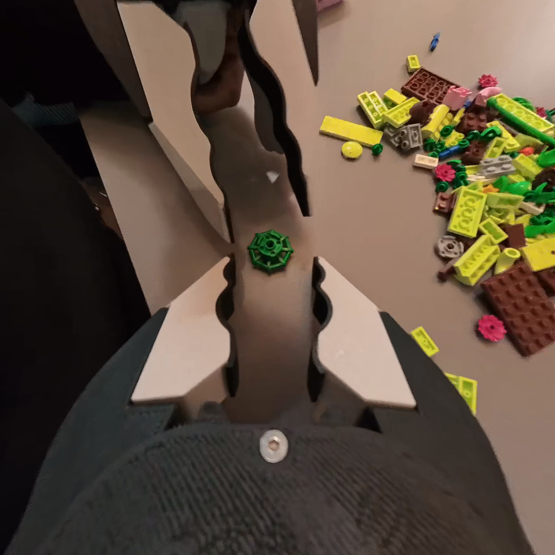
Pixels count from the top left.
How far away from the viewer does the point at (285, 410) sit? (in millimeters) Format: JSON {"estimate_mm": 136}
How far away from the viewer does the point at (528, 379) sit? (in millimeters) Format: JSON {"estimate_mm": 140}
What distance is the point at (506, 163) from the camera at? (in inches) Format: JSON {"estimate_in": 6.6}
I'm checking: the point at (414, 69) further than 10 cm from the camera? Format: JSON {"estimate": true}
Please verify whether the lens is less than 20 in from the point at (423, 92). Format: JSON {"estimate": true}
